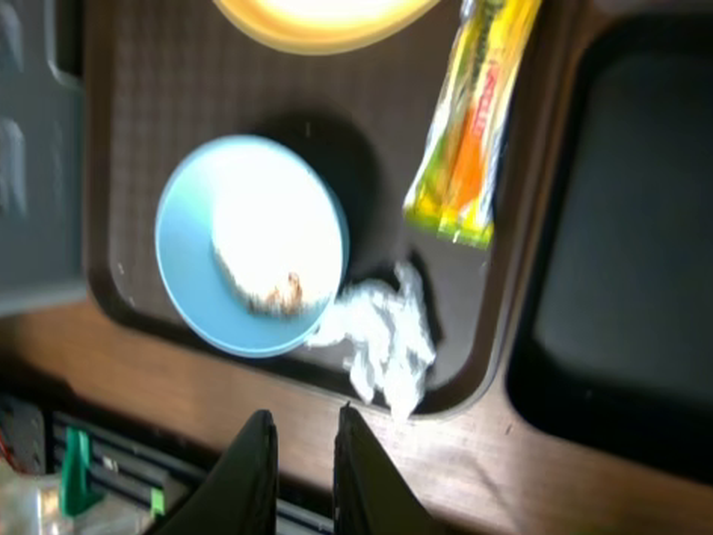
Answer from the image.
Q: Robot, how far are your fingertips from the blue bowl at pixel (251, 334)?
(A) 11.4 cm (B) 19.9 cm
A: B
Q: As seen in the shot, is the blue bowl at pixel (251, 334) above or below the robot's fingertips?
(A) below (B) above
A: B
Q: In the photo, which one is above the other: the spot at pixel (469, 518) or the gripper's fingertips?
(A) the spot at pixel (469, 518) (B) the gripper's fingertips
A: B
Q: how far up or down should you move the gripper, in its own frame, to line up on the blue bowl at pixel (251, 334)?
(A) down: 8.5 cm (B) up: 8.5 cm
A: A
